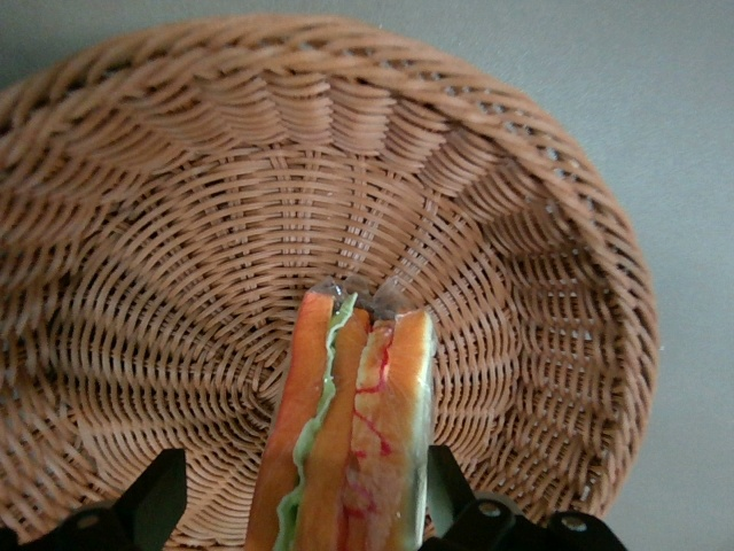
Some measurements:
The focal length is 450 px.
[request] i need the depth for the sandwich at (350,436)
Options: 4.9 cm | 13.7 cm | 9.7 cm | 6.9 cm
[reply] 13.7 cm
[request] Distance of the spot at pixel (25,379) from the lens?
Options: 5.1 cm | 18.5 cm | 9.7 cm
[reply] 18.5 cm
[request] quick q: the spot at pixel (236,495) under 40 cm from the cam?
Options: Yes | No
[reply] Yes
[request] Find the depth of the spot at pixel (528,308).
Options: 5.1 cm | 10.2 cm | 20.4 cm
[reply] 20.4 cm
